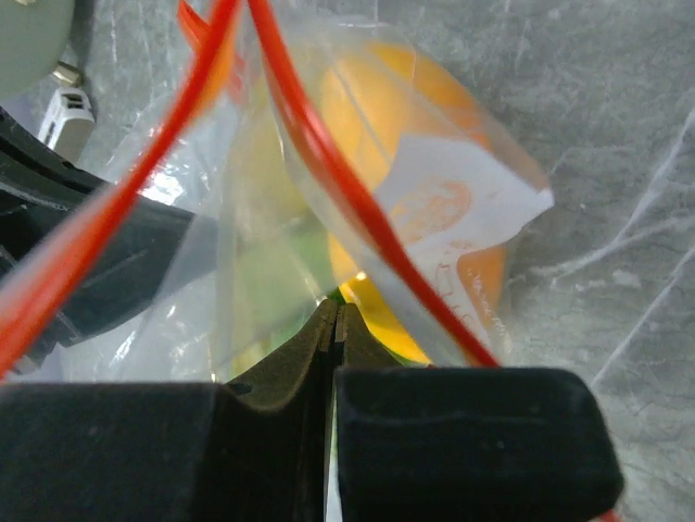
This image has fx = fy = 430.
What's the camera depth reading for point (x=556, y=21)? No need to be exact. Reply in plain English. That's 155 mm.
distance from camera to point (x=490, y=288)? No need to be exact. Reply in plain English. 179 mm from the camera.
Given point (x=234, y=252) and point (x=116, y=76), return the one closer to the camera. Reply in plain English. Point (x=234, y=252), I think.
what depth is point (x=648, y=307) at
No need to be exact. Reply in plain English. Point (x=648, y=307) sits about 150 mm away.
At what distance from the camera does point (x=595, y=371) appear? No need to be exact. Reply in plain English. Around 164 mm.
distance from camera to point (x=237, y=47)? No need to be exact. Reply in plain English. 259 mm.
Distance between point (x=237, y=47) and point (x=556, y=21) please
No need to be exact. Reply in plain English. I get 184 mm.
